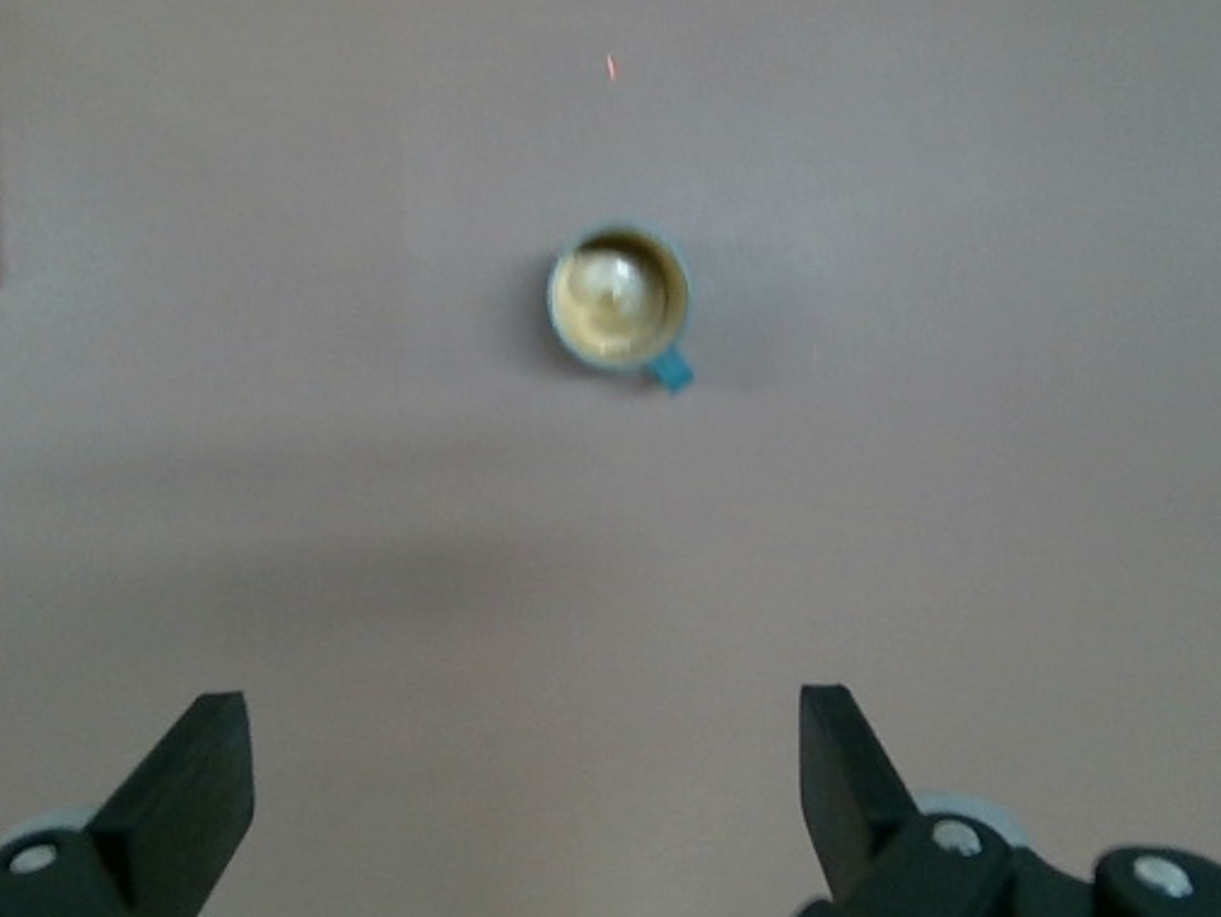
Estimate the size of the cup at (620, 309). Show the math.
True size ≈ 9.4 cm
Opposite edges: (620, 225), (620, 372)
Size in pixels = 372 - 225 = 147 px
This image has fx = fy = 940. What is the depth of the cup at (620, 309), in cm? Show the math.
Distance = focal length · true size / size in pixels = 940 · 9.4 / 147 = 60.1 cm
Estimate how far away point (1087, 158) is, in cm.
61.5
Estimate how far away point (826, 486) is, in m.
0.627
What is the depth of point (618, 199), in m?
0.613
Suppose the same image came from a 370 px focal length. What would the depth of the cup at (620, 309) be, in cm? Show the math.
Distance = focal length · true size / size in pixels = 370 · 9.4 / 147 = 23.7 cm
